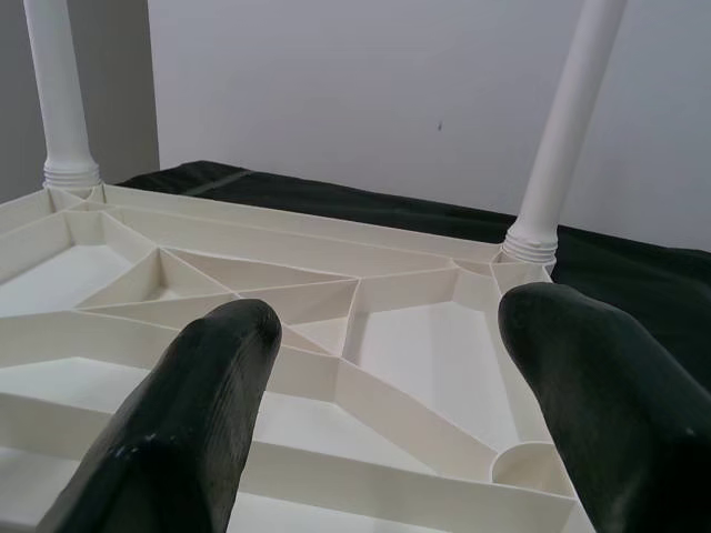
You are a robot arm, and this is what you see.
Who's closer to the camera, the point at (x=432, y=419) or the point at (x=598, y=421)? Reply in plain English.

The point at (x=598, y=421) is closer to the camera.

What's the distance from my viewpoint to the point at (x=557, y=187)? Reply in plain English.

The depth is 36.2 cm.

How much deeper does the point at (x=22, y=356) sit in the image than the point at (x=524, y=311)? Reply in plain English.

by 15.8 cm

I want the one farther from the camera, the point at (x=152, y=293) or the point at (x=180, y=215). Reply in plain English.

That would be the point at (x=180, y=215).

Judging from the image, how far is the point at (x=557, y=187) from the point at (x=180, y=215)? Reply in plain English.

I'd say 32.1 cm.

